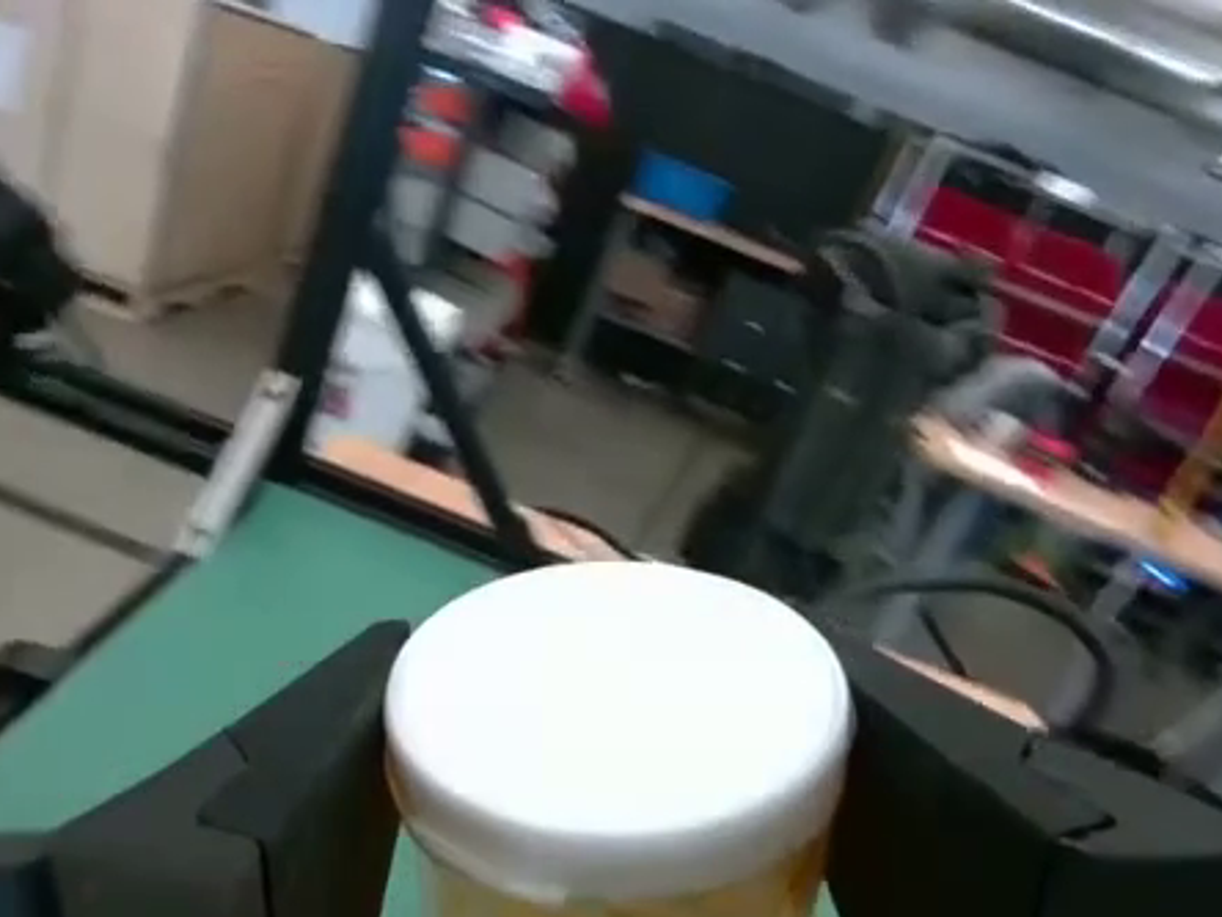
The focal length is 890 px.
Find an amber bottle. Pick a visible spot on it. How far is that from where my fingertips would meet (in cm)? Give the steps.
Where the fingertips would meet: pixel (588, 651), depth ≈ 10.9 cm
Amber bottle: pixel (615, 786), depth ≈ 7.8 cm
Ahead = object depth − fingertip depth = 7.8 − 10.9 = -3.1 cm
Right of the fingertips ≈ -0.1 cm
Down from the fingertips ≈ 0.7 cm
Total distance = √(ahead² + right² + down²) = √((-3.1)² + (-0.1)² + 0.7²) = 3.2 cm
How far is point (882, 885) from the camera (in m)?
0.08
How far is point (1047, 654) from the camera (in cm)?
319.3
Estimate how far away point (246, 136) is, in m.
3.19
